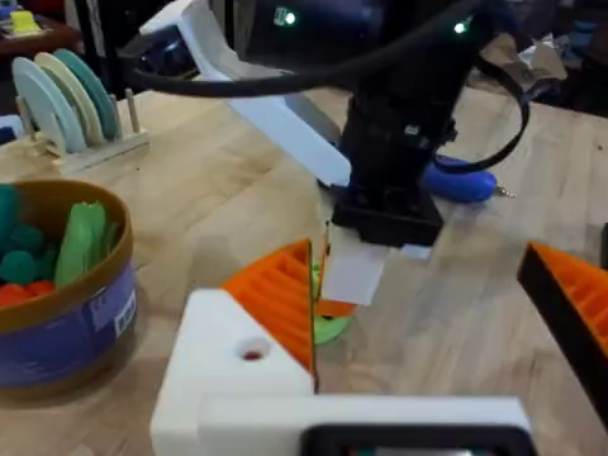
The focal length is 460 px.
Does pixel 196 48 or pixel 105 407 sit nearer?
pixel 196 48

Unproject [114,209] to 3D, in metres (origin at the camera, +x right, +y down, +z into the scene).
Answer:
(-0.137, -0.013, 0.336)

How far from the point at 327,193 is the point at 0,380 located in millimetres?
227

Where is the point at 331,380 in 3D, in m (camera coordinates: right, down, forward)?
(0.020, 0.112, 0.337)

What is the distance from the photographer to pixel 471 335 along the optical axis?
381mm

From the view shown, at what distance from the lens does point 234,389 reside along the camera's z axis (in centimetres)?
13.5

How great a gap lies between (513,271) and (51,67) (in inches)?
21.23

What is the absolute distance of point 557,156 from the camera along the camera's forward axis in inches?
26.62

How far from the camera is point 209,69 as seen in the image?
0.23 meters

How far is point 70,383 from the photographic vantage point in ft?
0.99

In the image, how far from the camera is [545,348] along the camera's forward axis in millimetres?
374

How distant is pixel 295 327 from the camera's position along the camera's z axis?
0.16 meters

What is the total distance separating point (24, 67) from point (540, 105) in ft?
2.67

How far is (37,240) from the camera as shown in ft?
1.12

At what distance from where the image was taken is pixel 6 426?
295mm

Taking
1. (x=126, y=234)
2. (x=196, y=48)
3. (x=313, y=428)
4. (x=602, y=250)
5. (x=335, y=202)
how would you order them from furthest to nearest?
(x=602, y=250) > (x=126, y=234) > (x=335, y=202) > (x=196, y=48) > (x=313, y=428)

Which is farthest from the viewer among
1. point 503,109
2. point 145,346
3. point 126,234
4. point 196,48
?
point 503,109

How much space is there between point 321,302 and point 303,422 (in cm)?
19.8

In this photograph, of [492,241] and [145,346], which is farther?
[492,241]

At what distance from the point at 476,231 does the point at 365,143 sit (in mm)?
298

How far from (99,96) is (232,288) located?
455mm

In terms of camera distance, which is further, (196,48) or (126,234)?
(126,234)

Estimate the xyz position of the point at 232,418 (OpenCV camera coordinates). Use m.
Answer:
(-0.018, 0.049, 0.118)
